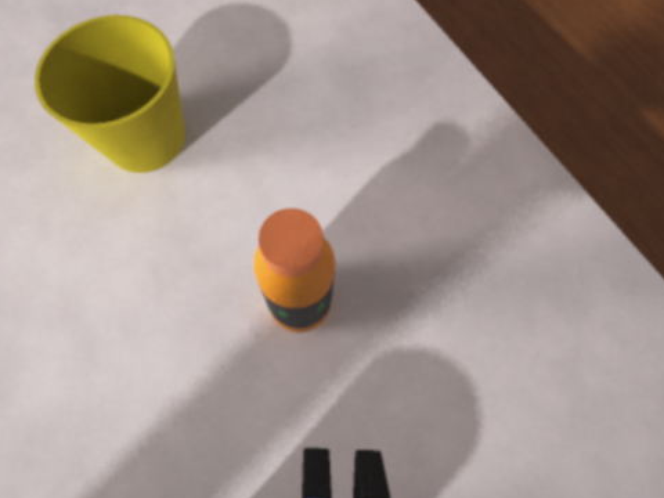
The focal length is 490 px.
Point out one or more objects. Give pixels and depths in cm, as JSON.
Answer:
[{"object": "bottle", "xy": [295, 270], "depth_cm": 22.4}, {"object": "cup", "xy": [114, 87], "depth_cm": 36.1}]

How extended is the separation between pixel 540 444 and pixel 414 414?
0.076 metres

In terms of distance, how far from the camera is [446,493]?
302mm

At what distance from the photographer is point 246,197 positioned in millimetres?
364

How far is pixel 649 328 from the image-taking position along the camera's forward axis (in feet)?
1.115

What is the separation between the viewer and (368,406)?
1.041 ft

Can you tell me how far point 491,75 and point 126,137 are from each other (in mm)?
716

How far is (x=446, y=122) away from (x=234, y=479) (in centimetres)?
29.5

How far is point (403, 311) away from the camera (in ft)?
1.110

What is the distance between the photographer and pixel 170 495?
0.296 m

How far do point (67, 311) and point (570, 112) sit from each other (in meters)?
0.717

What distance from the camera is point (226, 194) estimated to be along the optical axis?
0.365m

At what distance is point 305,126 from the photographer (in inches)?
15.21

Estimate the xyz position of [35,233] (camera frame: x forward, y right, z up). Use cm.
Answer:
(35.0, -22.0, 1.2)

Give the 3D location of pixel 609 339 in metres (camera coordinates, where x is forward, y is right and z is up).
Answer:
(0.337, 0.179, -0.058)
